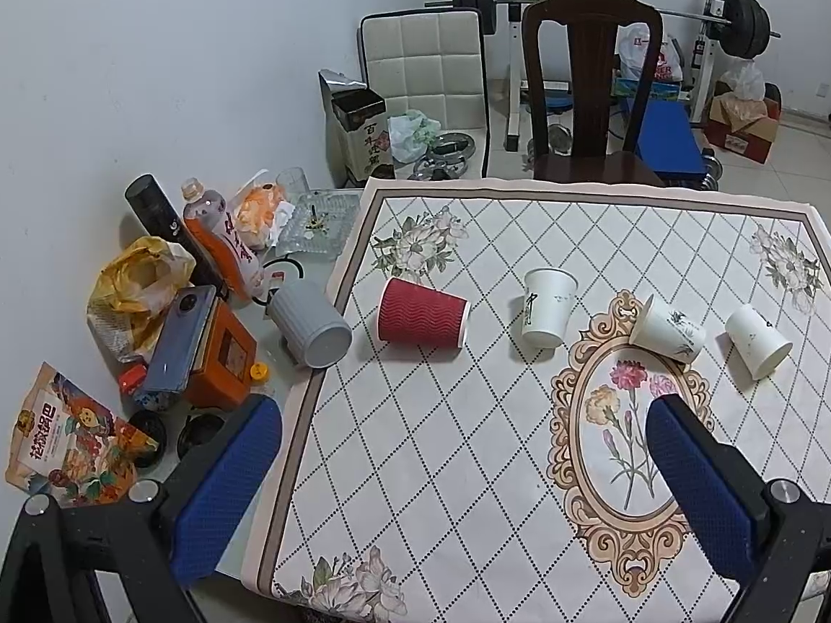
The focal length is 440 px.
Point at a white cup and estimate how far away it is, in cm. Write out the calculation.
Pixel: (545, 307)
Opposite edges: (547, 347), (551, 268)
Span in the image = sqrt((551 - 547)**2 + (347 - 268)**2) = 79 px
Real span ~ 10.3 cm
Depth = focal length * real span / span in the image = 440 * 10.3 / 79 = 57.4 cm
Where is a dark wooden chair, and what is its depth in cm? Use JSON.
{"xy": [592, 82], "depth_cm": 120.7}
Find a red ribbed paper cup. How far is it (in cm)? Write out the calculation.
Pixel: (423, 319)
Opposite edges: (379, 308), (465, 327)
Span in the image = sqrt((465 - 379)**2 + (327 - 308)**2) = 88 px
Real span ~ 11.0 cm
Depth = focal length * real span / span in the image = 440 * 11.0 / 88 = 55.0 cm
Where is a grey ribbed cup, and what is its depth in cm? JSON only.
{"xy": [311, 321], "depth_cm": 54.1}
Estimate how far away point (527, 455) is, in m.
0.484
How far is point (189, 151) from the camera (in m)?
0.652
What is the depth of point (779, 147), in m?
2.028
